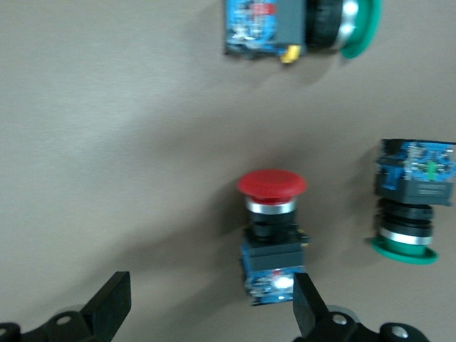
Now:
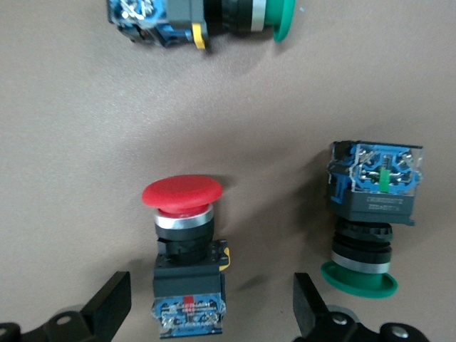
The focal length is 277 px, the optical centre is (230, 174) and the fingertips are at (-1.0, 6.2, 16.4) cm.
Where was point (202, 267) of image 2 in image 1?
[288, 245]
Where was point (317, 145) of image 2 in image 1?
[368, 142]
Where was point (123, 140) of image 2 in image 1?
[212, 138]
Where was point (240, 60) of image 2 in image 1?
[310, 71]
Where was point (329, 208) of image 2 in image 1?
[378, 194]
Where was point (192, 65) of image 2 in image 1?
[271, 75]
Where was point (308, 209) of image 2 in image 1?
[358, 194]
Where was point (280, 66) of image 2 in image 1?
[343, 76]
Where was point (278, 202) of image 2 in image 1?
[335, 189]
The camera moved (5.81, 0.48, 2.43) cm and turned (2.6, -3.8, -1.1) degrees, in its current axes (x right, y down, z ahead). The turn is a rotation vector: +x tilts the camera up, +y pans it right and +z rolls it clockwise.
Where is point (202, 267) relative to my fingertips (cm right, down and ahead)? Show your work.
Match in image 1: (288, 245)
Lens distortion: small
Corrected for the turn = (288, 245) rotated by (-2.6, 3.8, 1.1) degrees = (307, 261)
Disparity in x = 307 - 202 = 105 px
Pixels from centre = 307 - 230 = 77 px
Depth = (focal length * move right - pixels from centre * move ahead) / disparity = (277 * 5.81 - 77 * 2.43) / 105 = (1609.37 - 187.11) / 105 = 1422.26 / 105 = 13.5 cm
Right of the camera = (x - centre x) * depth / focal length = (202 - 230) * 13.5 / 277 = -1.4 cm
Down from the camera = (y - centre y) * depth / focal length = (267 - 174) * 13.5 / 277 = 4.5 cm
Offset = (right, down, depth) - fingertips = (-1.4, 4.5, 13.5) - (-1.0, 6.2, 16.4) = (-0.4, -1.7, -2.9) cm
Between the fingers? no
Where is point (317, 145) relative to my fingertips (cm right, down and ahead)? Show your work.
Match in image 1: (368, 142)
Lens distortion: small
Corrected for the turn = (368, 142) rotated by (-2.6, 3.8, 1.1) degrees = (392, 157)
Disparity in x = 392 - 317 = 75 px
Pixels from centre = 392 - 230 = 162 px
Depth = (focal length * move right - pixels from centre * move ahead) / disparity = (277 * 5.81 - 162 * 2.43) / 75 = (1609.37 - 393.66) / 75 = 1215.71 / 75 = 16.2 cm
Right of the camera = (x - centre x) * depth / focal length = (317 - 230) * 16.2 / 277 = 5.1 cm
Down from the camera = (y - centre y) * depth / focal length = (145 - 174) * 16.2 / 277 = -1.7 cm
Offset = (right, down, depth) - fingertips = (5.1, -1.7, 16.2) - (-1.0, 6.2, 16.4) = (6.1, -7.9, -0.2) cm
Between the fingers? no
